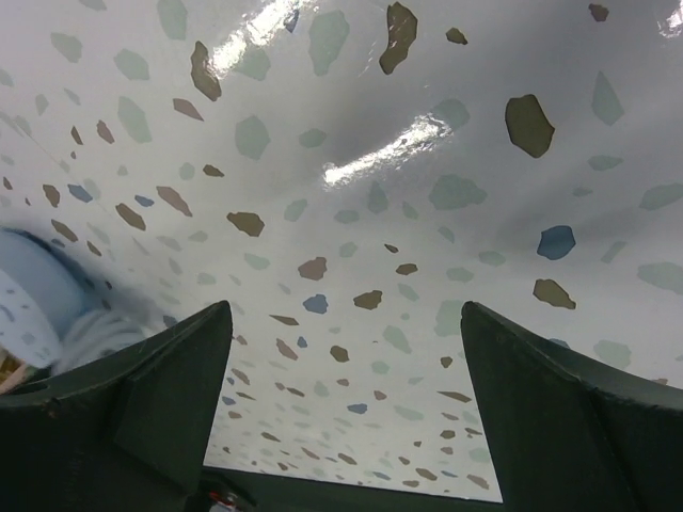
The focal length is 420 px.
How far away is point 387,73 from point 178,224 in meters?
0.140

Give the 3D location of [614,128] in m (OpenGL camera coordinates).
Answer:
(0.075, 0.038, -0.118)

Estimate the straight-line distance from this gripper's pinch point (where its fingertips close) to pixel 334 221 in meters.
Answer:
0.046

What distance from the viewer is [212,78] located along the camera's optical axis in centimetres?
15.3

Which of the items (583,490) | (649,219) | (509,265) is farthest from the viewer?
(509,265)

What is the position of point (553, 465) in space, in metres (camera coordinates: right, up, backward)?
(0.041, -0.041, -0.083)

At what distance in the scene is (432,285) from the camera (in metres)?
0.184

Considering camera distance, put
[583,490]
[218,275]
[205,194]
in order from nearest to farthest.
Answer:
[583,490] < [205,194] < [218,275]

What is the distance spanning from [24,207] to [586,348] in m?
0.326

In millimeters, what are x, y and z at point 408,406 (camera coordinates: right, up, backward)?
(36, -90, -261)

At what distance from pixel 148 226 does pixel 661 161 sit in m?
0.228

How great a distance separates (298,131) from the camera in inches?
6.12

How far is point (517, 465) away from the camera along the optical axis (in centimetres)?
10.1

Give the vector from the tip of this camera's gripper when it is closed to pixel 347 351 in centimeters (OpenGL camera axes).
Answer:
(0.0, -3.4, -9.4)

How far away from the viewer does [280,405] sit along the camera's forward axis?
329mm

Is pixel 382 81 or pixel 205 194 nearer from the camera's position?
pixel 382 81

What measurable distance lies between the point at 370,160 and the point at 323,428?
24.4 cm

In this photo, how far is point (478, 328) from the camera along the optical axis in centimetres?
13.0

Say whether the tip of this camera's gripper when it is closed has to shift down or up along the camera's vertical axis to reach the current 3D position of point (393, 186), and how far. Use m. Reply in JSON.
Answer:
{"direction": "up", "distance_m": 0.046}

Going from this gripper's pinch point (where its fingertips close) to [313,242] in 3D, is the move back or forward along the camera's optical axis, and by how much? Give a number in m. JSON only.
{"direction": "forward", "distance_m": 0.043}

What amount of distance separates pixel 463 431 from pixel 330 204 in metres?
0.173

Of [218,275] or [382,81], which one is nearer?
[382,81]

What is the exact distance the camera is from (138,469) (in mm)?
83

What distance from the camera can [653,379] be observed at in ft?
0.576

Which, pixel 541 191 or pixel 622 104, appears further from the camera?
pixel 541 191

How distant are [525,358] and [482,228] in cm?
7.0

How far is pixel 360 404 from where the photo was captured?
0.282 metres
